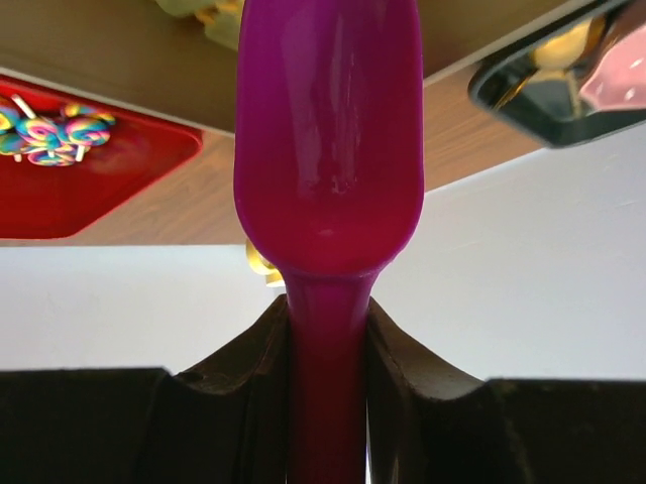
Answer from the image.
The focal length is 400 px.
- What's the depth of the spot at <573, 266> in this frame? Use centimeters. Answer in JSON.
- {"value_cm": 45.0}
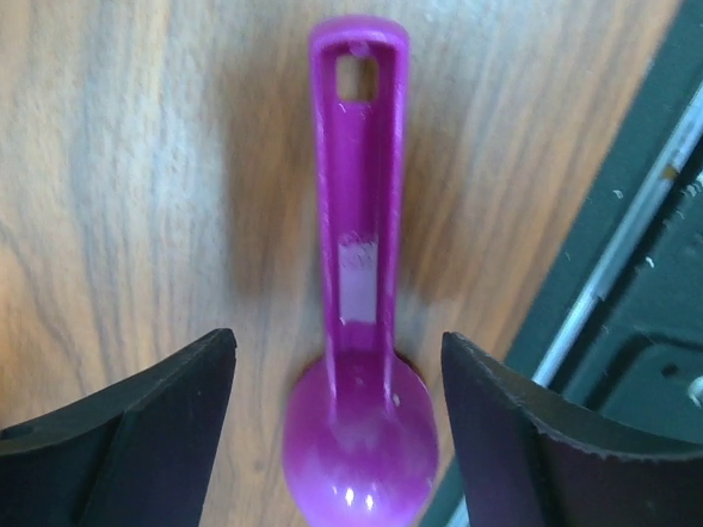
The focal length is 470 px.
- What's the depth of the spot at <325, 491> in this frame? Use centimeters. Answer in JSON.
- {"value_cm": 14.9}
